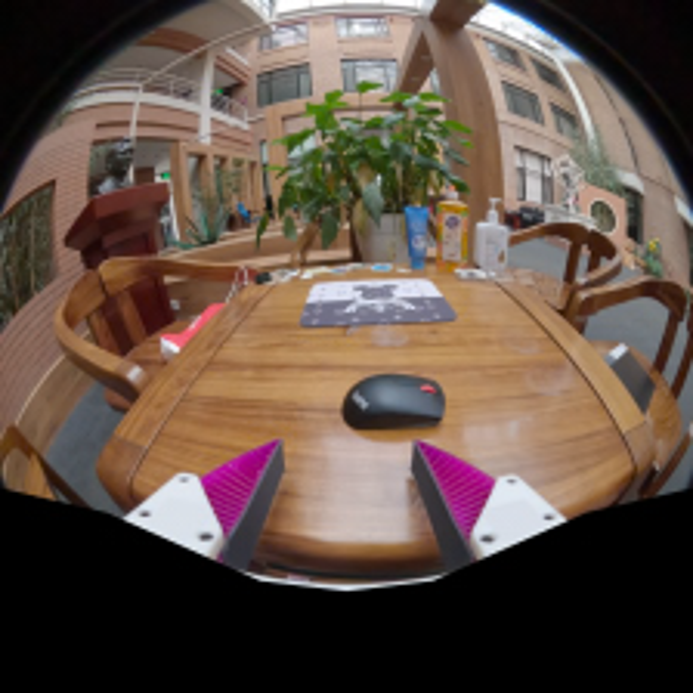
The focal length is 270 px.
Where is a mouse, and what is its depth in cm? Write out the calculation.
Location: (388, 400)
Edge pixels: (344, 402), (443, 402)
Size in pixels = 443 − 344 = 99 px
True size ≈ 9.1 cm
Depth = focal length × true size ÷ size in pixels = 270 × 9.1 ÷ 99 = 24.8 cm
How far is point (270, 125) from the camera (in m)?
3.425
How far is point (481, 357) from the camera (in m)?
0.315
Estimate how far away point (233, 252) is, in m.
2.149
